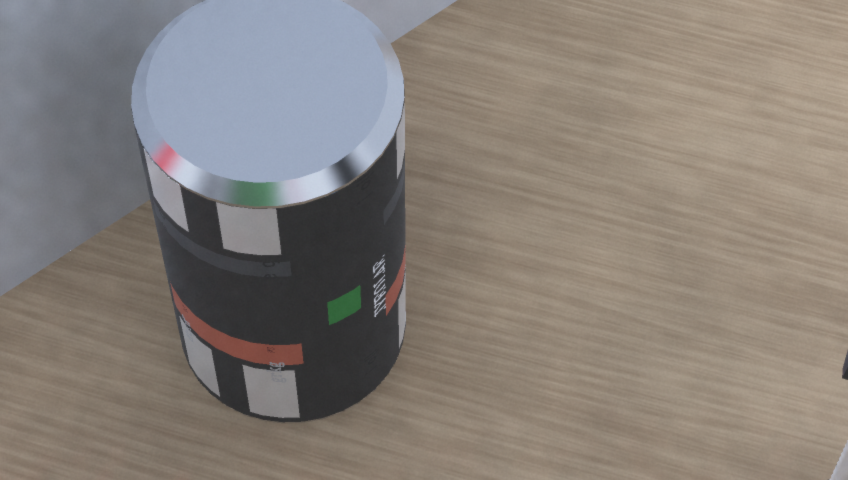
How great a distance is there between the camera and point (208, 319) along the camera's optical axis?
1.617ft

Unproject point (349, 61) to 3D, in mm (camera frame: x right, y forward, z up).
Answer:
(-18, 453, 43)

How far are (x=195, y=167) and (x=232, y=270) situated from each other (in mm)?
36

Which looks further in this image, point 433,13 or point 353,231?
point 433,13

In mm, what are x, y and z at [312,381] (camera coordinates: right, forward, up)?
(-31, 512, -39)

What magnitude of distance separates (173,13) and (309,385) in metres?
0.11

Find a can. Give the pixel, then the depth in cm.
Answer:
(278, 200), 43.5 cm

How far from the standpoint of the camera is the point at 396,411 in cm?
53.9

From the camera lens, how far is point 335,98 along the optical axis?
17.60 inches

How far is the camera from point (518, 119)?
0.59 m

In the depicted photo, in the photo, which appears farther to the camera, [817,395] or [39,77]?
[817,395]

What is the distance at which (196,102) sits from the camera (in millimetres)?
446

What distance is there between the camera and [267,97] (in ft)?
1.47

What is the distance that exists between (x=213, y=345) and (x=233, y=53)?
90mm

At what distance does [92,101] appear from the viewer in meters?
0.52

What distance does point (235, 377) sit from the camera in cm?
51.5

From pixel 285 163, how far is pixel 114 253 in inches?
5.71

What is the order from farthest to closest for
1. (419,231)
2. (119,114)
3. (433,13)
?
(433,13)
(419,231)
(119,114)
